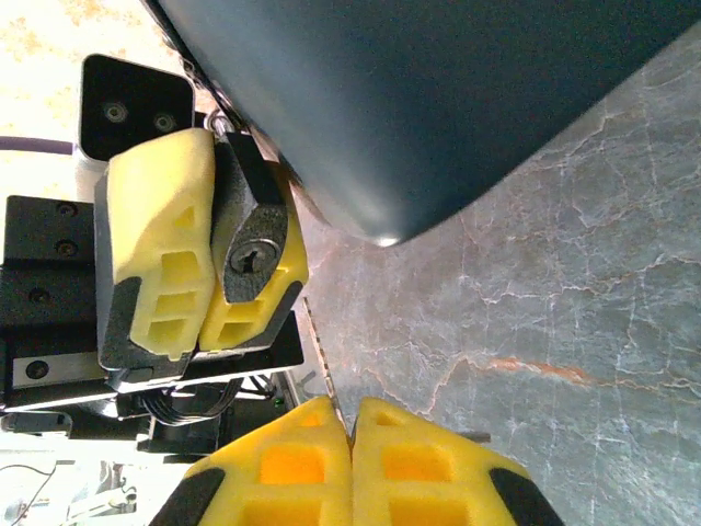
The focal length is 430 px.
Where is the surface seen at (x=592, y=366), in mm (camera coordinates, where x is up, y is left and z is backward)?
(-38, -83, -149)

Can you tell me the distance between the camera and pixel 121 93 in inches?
6.66

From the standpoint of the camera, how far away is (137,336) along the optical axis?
0.392 ft

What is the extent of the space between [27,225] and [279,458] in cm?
12.8

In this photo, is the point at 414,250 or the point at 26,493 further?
the point at 26,493

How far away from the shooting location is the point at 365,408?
0.085 metres

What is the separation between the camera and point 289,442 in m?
0.072

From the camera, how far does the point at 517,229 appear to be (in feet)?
0.640

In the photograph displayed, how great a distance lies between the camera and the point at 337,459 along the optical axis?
0.066 meters

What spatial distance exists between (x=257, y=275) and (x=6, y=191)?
69.5 cm

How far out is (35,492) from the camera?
801 mm

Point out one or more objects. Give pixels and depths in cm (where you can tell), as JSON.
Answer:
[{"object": "key", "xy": [320, 342]}, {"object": "padlock", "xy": [250, 247], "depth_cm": 10.7}]

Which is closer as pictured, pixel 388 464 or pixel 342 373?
pixel 388 464

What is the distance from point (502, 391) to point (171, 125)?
0.601ft

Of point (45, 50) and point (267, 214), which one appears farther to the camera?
point (45, 50)

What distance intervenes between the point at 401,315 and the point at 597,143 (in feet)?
0.524

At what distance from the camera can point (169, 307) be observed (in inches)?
4.63

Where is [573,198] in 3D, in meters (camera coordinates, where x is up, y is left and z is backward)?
(0.024, -0.086, -0.168)
